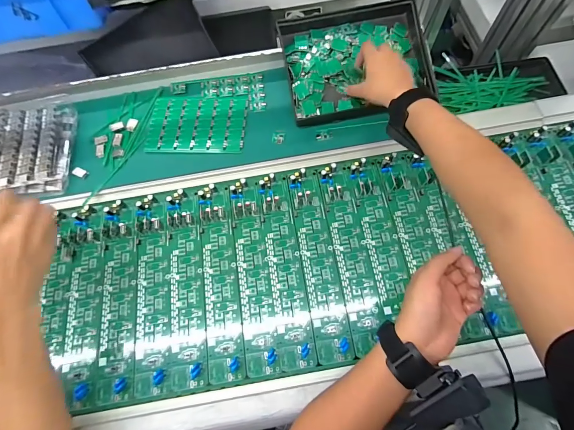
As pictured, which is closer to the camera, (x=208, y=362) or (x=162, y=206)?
(x=208, y=362)

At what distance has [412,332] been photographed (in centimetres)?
29.8

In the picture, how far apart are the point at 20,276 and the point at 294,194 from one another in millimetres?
349

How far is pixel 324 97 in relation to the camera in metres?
0.52

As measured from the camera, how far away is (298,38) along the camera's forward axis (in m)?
0.53

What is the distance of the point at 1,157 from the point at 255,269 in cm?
45.4

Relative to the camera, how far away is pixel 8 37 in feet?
1.81

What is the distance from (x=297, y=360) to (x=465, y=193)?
0.929 feet

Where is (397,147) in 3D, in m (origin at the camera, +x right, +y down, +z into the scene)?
(0.167, -0.101, 0.462)

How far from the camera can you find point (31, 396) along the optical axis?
1.114ft

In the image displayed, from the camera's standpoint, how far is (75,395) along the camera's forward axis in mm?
400

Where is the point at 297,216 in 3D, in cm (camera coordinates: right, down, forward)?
(1.7, 0.2, 47.3)

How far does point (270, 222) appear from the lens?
47.2 cm

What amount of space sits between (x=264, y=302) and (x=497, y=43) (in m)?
0.81

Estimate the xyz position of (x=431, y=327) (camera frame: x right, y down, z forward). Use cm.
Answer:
(14.0, 10.9, 29.5)

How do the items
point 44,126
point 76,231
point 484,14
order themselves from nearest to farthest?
1. point 76,231
2. point 44,126
3. point 484,14

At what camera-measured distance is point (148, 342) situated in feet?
1.39

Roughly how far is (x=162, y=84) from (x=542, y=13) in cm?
73.7

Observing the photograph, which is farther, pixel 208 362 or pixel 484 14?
pixel 484 14

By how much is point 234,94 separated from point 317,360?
45.0 centimetres

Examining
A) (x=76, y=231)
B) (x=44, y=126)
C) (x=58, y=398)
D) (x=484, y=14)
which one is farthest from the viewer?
(x=484, y=14)

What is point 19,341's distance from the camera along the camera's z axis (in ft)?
1.14
